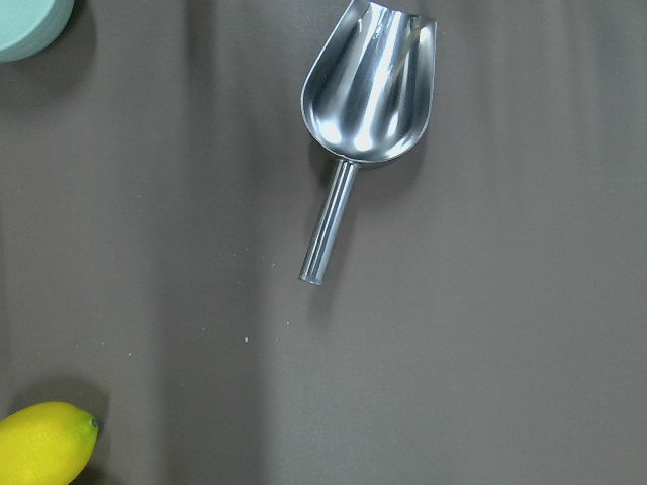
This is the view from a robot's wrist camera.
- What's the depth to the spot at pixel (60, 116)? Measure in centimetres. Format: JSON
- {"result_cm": 40}
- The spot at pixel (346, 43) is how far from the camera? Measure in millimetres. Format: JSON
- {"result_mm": 373}
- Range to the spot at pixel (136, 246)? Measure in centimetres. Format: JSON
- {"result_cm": 40}
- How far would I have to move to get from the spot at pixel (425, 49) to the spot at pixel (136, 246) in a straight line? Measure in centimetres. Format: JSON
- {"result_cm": 29}
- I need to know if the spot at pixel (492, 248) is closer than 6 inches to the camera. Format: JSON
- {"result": false}
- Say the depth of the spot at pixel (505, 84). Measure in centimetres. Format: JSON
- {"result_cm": 40}
